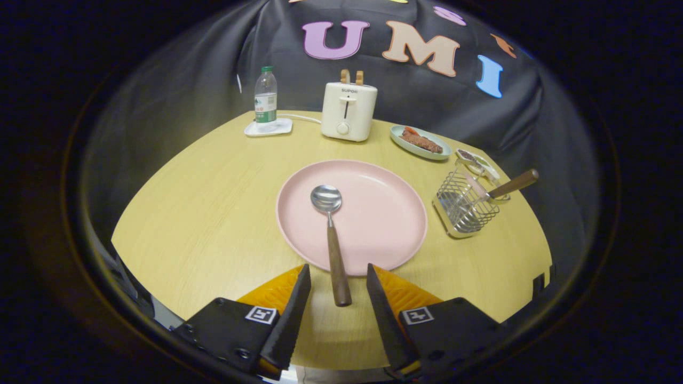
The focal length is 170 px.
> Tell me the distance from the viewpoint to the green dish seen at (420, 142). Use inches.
around 16.8 in
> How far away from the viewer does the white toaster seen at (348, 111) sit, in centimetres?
around 35.4 cm
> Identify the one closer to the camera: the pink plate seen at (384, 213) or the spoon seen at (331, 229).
the spoon
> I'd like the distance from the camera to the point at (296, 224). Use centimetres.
around 21.1 cm
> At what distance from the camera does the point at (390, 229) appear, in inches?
around 9.0 in
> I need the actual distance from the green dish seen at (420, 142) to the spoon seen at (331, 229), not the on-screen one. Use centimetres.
around 39.1 cm
